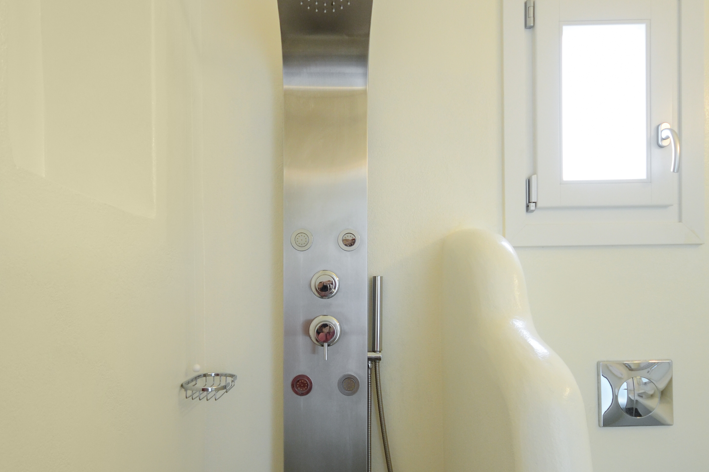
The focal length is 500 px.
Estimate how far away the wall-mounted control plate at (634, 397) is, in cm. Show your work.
Opposite edges: (598, 393), (672, 393)
Real size ≈ 19.6 cm
Size in the image = 672 - 598 = 74 px
Depth = focal length · real size / size in the image = 500 · 19.6 / 74 = 132.4 cm
